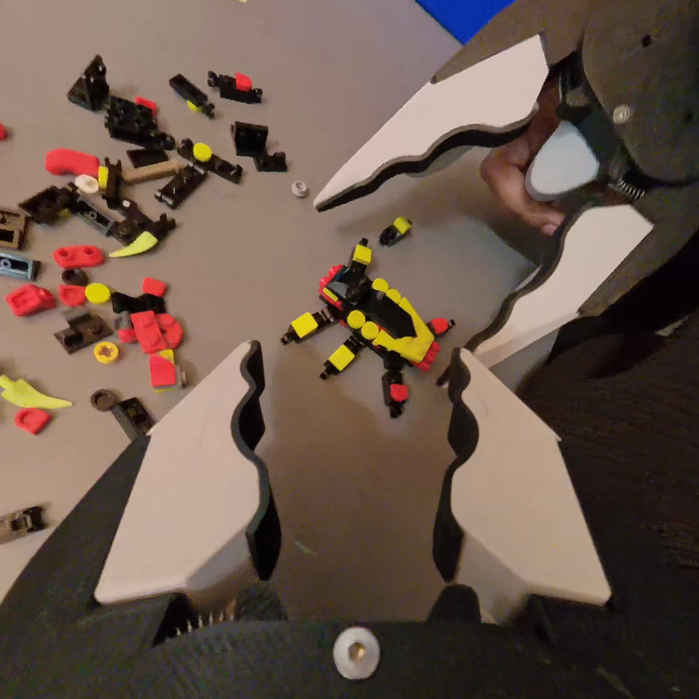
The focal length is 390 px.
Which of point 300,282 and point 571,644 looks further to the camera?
point 300,282

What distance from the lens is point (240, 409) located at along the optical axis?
99 millimetres

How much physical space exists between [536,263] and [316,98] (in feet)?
0.585

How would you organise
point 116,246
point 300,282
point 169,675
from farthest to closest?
point 300,282 → point 116,246 → point 169,675

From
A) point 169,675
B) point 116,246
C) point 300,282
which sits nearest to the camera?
point 169,675

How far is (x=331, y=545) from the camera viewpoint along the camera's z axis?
0.509ft

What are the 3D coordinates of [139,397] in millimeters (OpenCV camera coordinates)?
(-79, 19, 151)

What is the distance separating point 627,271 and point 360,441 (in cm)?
13.1

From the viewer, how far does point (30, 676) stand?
0.160ft

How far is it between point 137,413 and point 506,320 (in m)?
0.150

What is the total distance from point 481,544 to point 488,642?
0.060 ft

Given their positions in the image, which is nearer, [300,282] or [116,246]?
[116,246]

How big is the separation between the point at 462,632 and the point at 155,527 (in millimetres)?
54

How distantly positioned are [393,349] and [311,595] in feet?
0.357

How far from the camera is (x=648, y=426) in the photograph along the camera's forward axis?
16.7cm

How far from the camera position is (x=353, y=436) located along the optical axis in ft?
0.582

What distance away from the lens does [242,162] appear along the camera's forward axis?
212mm

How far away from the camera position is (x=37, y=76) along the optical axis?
0.609 ft

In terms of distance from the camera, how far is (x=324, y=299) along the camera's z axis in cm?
19.0

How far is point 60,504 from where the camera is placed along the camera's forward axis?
129 millimetres

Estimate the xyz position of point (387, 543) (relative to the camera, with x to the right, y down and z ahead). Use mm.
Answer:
(18, 86, 164)

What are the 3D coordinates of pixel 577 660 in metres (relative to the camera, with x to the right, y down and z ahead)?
(0.031, 0.042, 0.048)
